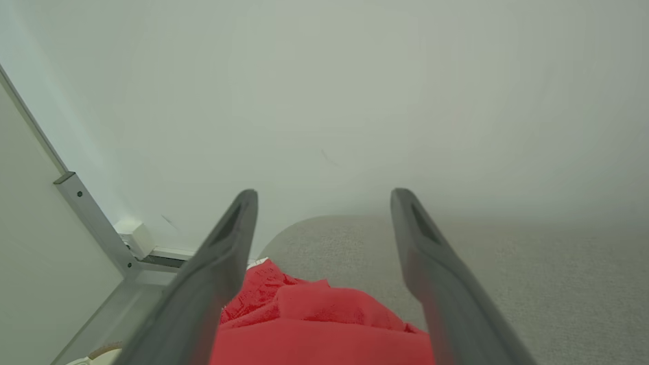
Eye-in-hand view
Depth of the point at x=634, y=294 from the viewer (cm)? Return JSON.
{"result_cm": 29.4}
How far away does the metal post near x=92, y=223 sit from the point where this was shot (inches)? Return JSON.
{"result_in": 30.2}
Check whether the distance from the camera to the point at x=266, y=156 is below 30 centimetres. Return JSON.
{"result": false}
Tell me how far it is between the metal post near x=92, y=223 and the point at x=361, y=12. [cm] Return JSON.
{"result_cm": 75.4}
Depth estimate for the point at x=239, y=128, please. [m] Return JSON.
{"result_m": 0.628}
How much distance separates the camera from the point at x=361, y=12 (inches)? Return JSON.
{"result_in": 18.3}
